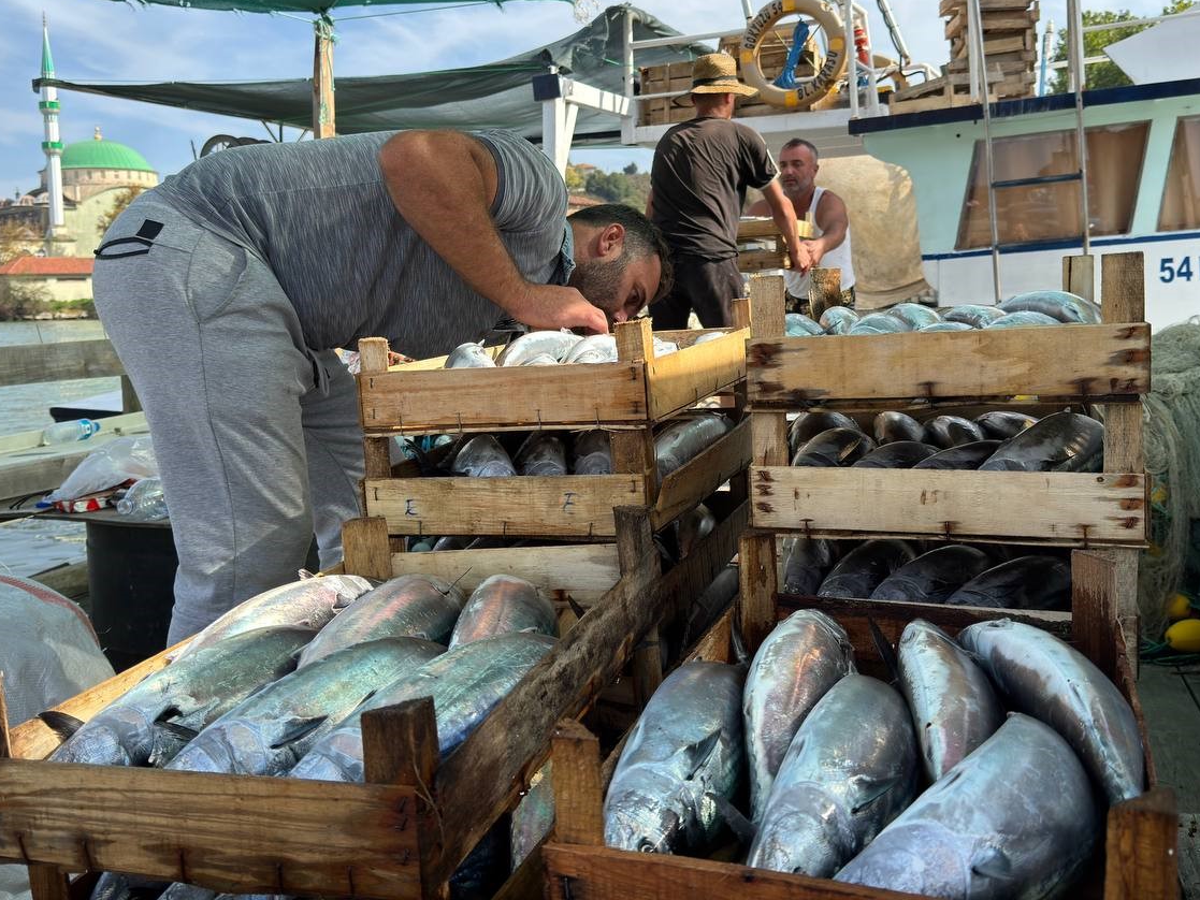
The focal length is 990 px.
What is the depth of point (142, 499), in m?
4.37
